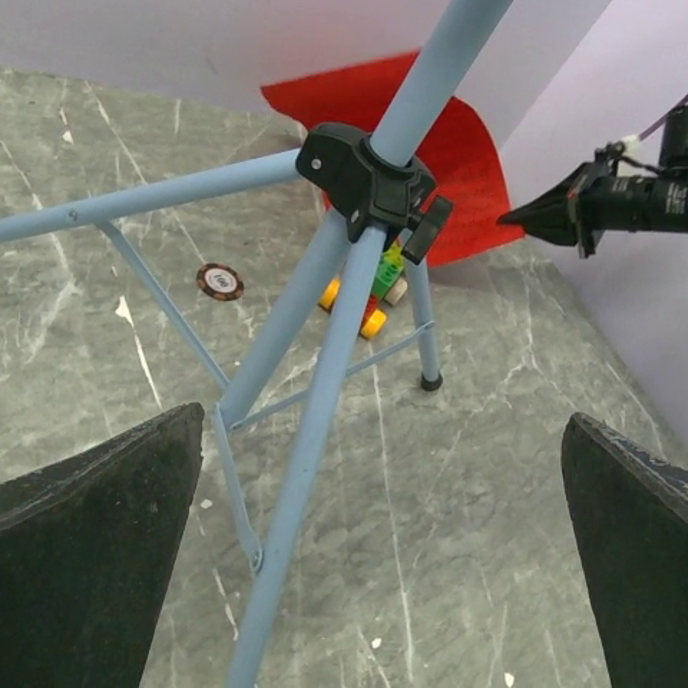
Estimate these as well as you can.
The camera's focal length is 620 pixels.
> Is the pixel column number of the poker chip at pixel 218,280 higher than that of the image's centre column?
No
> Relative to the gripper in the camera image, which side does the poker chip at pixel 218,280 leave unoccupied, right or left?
Right
